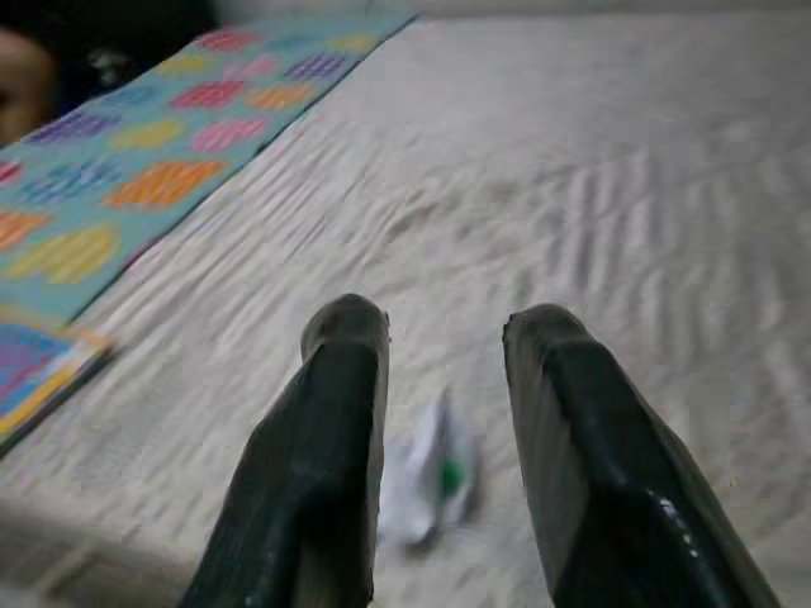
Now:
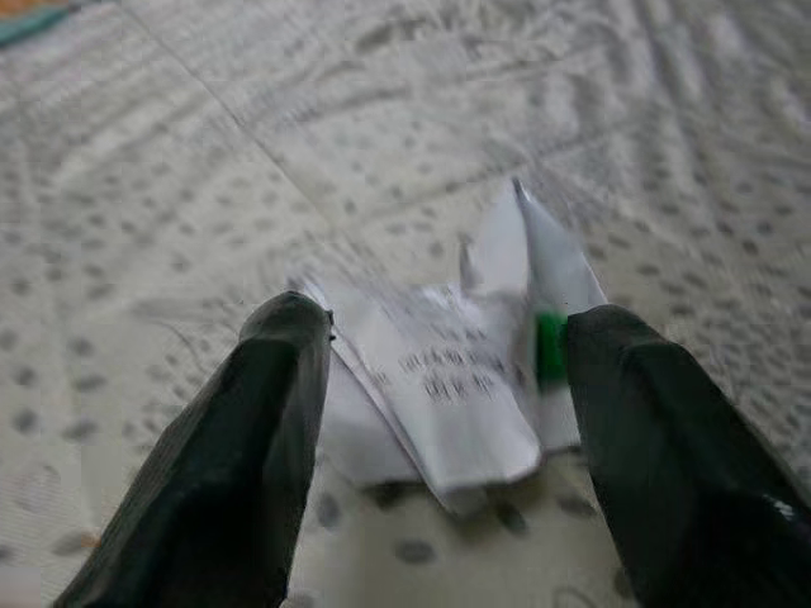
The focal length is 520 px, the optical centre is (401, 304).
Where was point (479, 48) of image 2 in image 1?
[466, 239]
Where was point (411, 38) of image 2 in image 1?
[425, 225]
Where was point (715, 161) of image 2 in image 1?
hidden
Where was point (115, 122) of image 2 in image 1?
[241, 308]
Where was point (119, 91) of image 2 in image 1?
[240, 279]
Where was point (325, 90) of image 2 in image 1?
[363, 282]
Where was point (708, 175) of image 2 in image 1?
hidden
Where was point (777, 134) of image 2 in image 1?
[633, 327]
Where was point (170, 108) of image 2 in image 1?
[271, 296]
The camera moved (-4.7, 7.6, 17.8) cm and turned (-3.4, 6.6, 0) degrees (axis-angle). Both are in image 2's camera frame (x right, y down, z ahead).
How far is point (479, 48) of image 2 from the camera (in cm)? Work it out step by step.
In image 1: (466, 239)
Lens distortion: small
Corrected for the turn = (466, 239) rotated by (3.4, -6.6, 0) degrees = (406, 208)
Shift in y = 208 - 48 = 160 px
Pixels from centre = 208 - 304 = -96 px
Depth = (focal length * move down - pixels from centre * move ahead) / shift = (520 * 7.6 - (-96) * 17.8) / 160 = (3952 - (-1708.8)) / 160 = 5660.8 / 160 = 35.4 cm
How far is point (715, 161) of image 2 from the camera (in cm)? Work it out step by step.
In image 1: hidden, so can't triangulate
Estimated depth ~ 23.1 cm
